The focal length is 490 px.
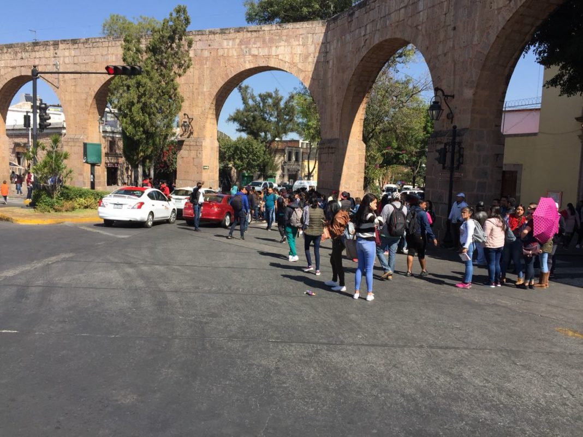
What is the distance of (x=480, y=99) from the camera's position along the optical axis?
13.6 metres

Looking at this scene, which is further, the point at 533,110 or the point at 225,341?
the point at 533,110

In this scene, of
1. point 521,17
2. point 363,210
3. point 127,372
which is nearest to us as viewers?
point 127,372

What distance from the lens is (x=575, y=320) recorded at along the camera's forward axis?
703 centimetres

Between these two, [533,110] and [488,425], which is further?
[533,110]

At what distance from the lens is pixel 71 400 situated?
3.94m

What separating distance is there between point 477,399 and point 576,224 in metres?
13.6

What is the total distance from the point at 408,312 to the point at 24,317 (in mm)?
5062

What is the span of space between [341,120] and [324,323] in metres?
16.3

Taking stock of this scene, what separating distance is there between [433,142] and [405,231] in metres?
6.28

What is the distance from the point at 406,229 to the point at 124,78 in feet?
58.9

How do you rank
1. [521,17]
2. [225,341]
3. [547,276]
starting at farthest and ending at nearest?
1. [521,17]
2. [547,276]
3. [225,341]

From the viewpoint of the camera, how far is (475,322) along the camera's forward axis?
6617mm

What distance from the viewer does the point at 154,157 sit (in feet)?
80.1

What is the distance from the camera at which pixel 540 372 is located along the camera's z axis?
4898 mm

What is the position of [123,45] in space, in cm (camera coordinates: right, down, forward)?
(-813, -836, 2364)

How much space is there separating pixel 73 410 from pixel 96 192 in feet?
61.3

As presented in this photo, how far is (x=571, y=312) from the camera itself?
24.6 feet

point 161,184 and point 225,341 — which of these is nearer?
point 225,341

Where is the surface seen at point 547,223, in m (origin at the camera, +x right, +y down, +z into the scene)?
(4.68, 0.10, 8.94)

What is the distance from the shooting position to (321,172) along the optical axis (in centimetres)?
2334

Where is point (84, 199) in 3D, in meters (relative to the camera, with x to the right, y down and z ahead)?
(-8.57, -0.77, 20.23)

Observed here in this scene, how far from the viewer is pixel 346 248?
8.15m
